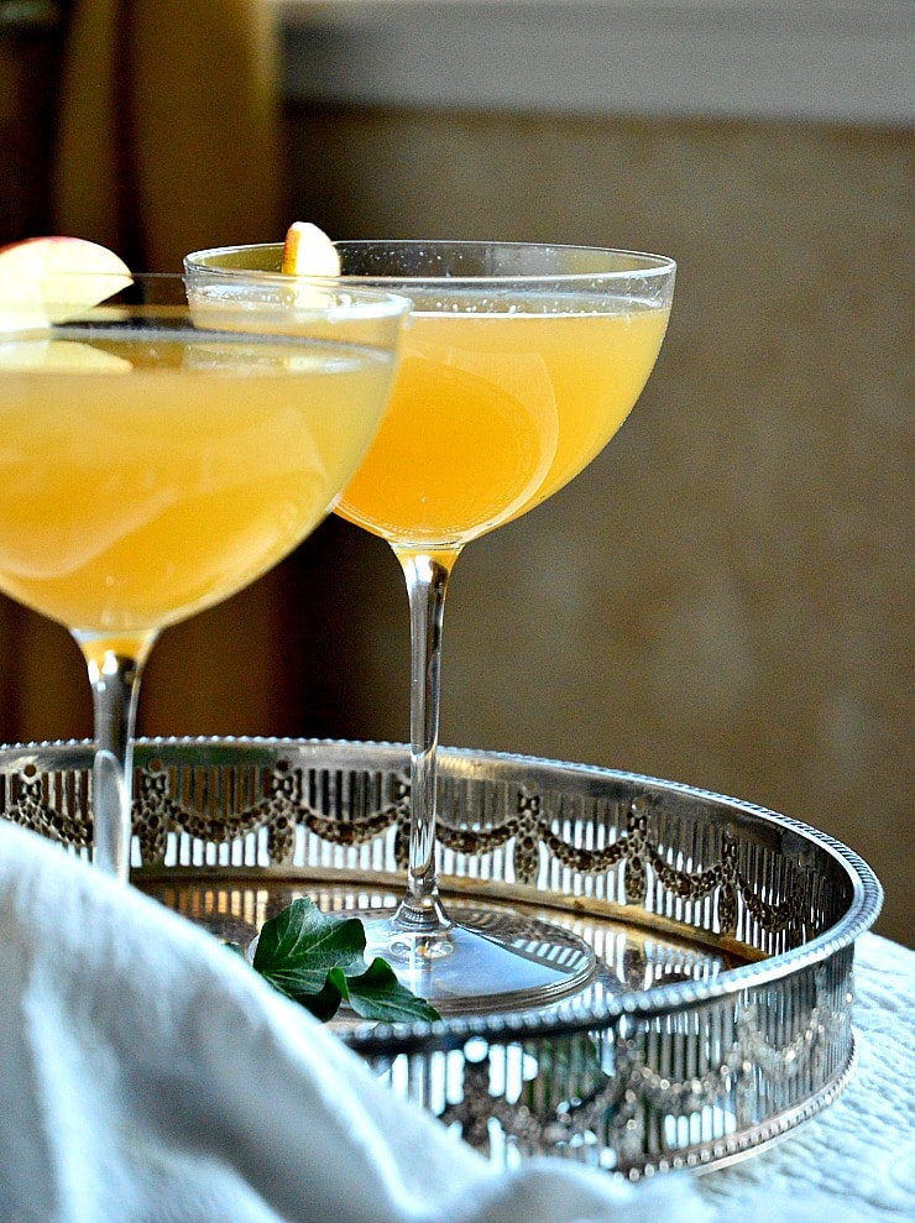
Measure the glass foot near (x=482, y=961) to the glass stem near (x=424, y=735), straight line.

Roughly 5.3 cm.

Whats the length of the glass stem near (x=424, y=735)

Maybe 8.8 cm.

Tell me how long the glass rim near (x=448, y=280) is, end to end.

It's 10.8 cm long.

